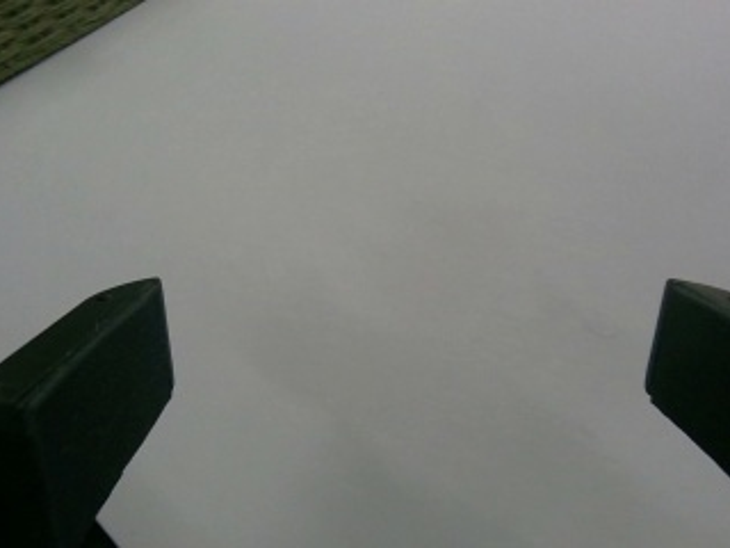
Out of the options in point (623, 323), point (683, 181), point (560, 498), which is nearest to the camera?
point (560, 498)

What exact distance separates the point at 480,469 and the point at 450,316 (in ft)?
0.21

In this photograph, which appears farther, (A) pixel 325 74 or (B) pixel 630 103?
(A) pixel 325 74

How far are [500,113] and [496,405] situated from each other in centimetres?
17.1

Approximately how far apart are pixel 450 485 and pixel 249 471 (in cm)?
7.5

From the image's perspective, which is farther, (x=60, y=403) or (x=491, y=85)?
(x=491, y=85)

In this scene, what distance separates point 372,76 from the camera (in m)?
0.31

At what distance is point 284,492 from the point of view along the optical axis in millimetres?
182

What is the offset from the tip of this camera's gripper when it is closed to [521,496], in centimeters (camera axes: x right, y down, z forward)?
(4.7, 7.1, 6.1)

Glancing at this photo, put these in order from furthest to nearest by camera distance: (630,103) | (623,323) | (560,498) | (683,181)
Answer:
(630,103) → (683,181) → (623,323) → (560,498)

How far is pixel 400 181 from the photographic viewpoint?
0.859 ft

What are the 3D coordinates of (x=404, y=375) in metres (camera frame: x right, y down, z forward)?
(0.016, 0.041, 0.203)

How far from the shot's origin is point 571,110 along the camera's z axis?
0.28 m

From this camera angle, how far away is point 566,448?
18.1cm

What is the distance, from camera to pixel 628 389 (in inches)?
7.49

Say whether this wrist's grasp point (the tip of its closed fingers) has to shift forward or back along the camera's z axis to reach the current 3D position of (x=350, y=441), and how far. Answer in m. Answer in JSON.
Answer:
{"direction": "forward", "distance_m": 0.077}

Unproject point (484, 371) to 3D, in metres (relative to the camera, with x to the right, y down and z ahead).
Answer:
(0.048, 0.039, 0.200)

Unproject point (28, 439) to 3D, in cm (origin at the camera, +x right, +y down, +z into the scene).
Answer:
(-3.9, 1.9, 5.6)

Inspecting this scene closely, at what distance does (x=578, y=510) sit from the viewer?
169 mm

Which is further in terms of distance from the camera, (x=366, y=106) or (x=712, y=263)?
(x=366, y=106)

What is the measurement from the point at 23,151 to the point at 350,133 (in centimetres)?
20.9

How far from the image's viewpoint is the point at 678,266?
218 millimetres

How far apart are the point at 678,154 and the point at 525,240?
0.323 feet

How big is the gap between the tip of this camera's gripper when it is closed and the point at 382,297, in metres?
0.11

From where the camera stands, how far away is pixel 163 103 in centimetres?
32.2

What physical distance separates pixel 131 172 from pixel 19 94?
0.14m

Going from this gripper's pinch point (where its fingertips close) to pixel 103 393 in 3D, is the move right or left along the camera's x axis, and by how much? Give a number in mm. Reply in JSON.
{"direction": "left", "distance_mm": 45}
